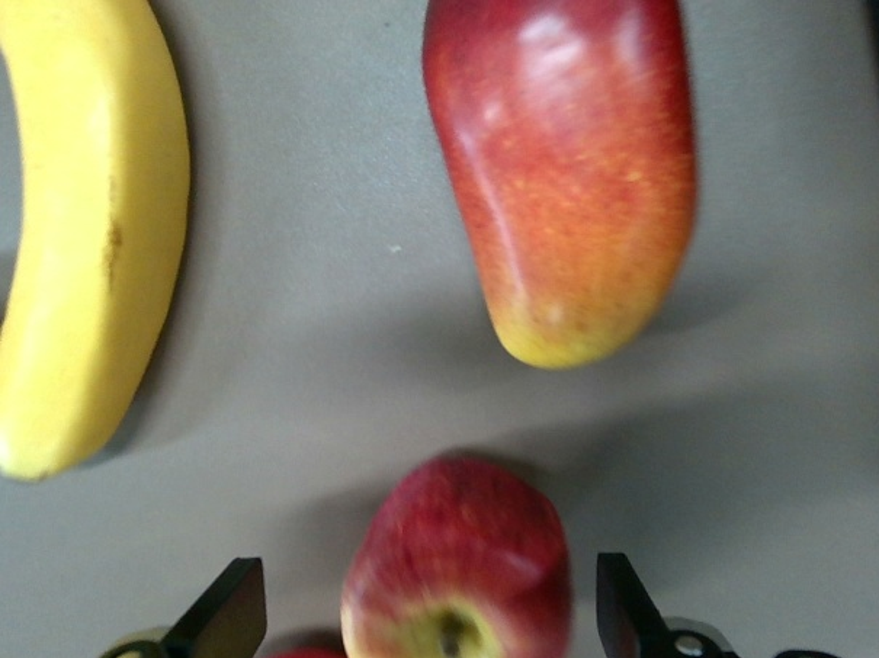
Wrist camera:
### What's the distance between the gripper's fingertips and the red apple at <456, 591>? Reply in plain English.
Straight-line range from the fingertips to the red apple at <456, 591>: 1.8 cm.

